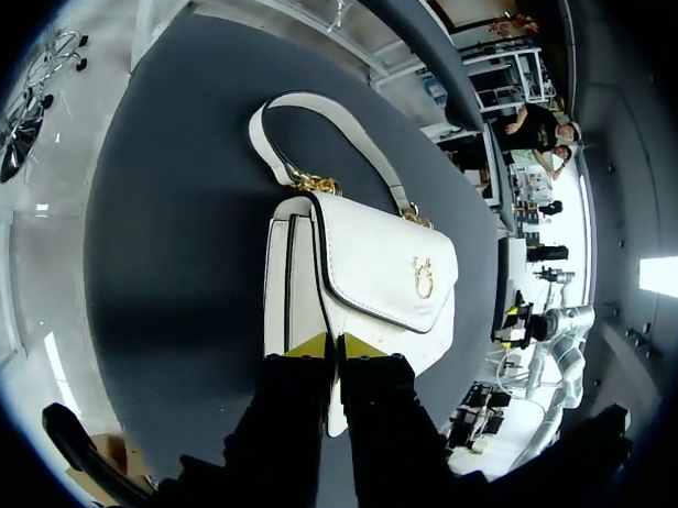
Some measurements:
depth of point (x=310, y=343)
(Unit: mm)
99 millimeters
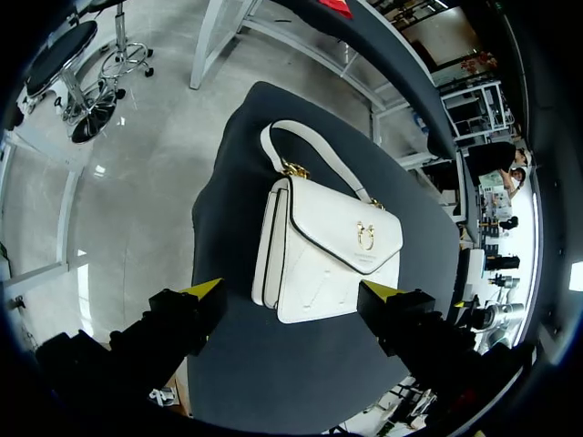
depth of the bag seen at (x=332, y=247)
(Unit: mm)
172 millimeters
